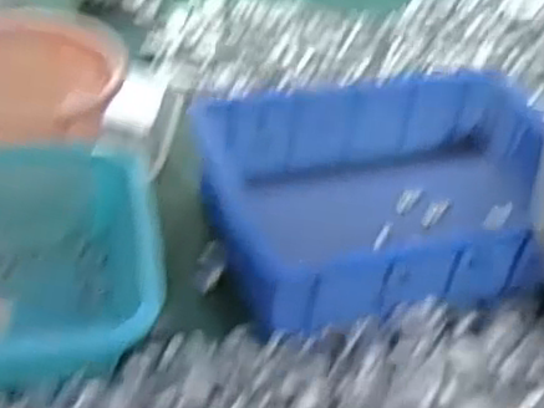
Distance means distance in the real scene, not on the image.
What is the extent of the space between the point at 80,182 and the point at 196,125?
0.325 feet

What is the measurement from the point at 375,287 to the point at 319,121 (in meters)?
0.185

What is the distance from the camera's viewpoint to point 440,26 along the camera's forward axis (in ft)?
3.036

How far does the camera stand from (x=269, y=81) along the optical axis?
815 mm

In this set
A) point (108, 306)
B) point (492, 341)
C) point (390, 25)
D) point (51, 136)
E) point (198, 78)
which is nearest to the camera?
point (492, 341)

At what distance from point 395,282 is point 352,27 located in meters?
0.400

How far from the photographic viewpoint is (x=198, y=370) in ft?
1.606

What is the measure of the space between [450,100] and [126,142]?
0.960 feet

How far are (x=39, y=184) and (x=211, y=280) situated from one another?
0.154 m

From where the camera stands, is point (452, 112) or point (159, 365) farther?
point (452, 112)

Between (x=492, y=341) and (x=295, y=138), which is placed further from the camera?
(x=295, y=138)

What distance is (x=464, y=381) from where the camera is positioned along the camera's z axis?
43.5 cm

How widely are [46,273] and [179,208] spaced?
125 millimetres

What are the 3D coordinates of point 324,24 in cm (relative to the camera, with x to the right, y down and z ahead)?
(5.7, -19.6, 88.3)

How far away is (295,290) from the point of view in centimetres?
55.5

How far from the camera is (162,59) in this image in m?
0.822

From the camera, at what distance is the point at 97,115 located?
2.128 feet

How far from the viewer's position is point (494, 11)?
947mm

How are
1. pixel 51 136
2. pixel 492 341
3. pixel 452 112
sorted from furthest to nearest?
pixel 452 112 > pixel 51 136 > pixel 492 341

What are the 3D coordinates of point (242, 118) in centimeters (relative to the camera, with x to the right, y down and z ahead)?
(-2.4, -7.0, 67.0)

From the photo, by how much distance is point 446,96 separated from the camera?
0.727m

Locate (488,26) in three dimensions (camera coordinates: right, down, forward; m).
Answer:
(0.248, -0.203, 0.919)

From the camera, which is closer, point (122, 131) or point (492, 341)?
point (492, 341)
